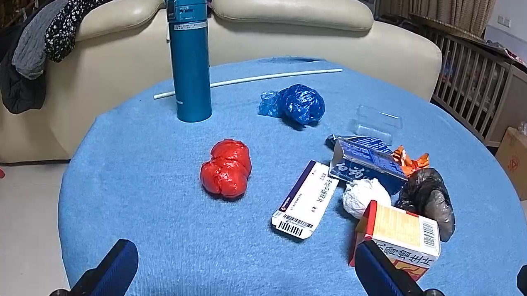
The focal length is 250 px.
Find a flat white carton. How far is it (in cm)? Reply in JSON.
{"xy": [305, 202], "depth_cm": 28.1}
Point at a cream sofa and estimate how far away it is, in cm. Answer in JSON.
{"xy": [287, 9], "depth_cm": 67.7}
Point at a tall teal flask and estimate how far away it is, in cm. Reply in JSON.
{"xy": [189, 54], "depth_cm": 39.8}
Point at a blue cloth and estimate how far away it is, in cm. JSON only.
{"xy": [204, 282], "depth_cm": 22.1}
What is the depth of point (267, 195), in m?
0.32
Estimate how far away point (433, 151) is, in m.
0.40
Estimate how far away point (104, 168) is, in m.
0.36
